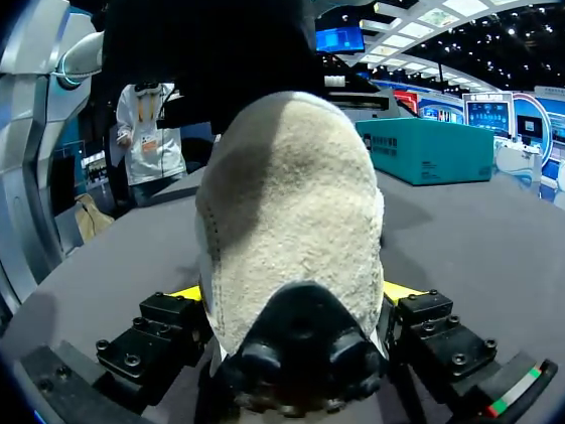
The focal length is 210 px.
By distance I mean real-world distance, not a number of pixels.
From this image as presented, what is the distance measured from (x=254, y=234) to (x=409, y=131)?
0.426 metres

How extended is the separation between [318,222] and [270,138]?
3.3 centimetres

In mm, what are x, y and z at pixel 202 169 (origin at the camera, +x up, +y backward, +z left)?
(169, -816, 325)

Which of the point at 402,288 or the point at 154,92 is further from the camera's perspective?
the point at 154,92

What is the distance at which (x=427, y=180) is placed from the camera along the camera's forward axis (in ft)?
1.203

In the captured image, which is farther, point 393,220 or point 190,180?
point 190,180

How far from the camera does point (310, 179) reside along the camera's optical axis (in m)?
0.070

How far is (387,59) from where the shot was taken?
4590 mm

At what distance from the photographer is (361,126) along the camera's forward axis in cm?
61.3

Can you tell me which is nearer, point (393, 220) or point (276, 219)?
point (276, 219)

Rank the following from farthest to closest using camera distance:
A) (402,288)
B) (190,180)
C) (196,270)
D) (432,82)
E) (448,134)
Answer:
(432,82) → (190,180) → (448,134) → (196,270) → (402,288)

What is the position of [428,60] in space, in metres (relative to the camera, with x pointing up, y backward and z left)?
(4.654, -4.150, -4.399)

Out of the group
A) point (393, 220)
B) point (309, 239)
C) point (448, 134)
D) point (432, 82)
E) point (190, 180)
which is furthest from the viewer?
point (432, 82)

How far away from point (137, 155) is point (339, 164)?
1.245 meters

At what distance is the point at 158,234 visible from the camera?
0.274 m

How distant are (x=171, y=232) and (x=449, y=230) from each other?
36.8 centimetres

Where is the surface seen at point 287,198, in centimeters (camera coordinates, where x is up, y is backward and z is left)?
(0.4, -7.0, -0.2)

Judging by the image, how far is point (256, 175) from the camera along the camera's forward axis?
0.071 meters

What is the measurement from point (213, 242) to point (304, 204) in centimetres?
3.6

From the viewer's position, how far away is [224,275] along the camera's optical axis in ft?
0.236

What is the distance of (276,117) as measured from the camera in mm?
72

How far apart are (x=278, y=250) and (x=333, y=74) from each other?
0.098 metres

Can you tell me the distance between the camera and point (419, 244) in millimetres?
188
